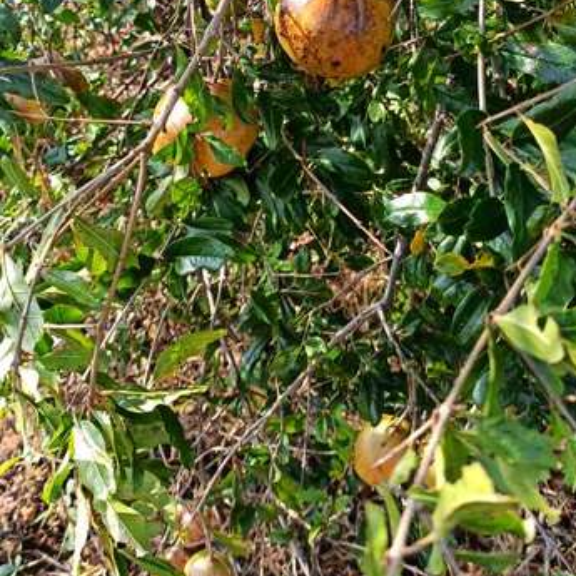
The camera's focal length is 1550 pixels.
Depth of the yellowing leaf at pixel 476,505 from the viewer?
[A] 101 cm
[B] 70 cm
[B]
